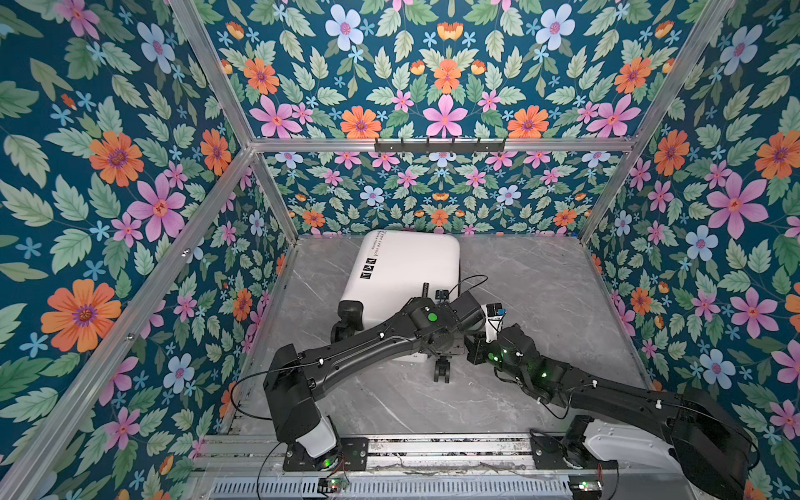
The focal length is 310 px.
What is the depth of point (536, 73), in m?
0.800
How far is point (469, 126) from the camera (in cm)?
91.8
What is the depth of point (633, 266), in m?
0.992
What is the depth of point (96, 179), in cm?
52.9
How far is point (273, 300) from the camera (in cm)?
109.3
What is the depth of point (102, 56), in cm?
54.0
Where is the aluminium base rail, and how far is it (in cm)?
(472, 455), 75.9 cm
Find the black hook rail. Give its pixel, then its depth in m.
(402, 148), 0.935 m
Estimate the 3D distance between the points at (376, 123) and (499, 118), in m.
0.363
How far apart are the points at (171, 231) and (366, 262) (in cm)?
44.6
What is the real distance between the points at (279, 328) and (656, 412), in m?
0.960
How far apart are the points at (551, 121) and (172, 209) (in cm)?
101.7
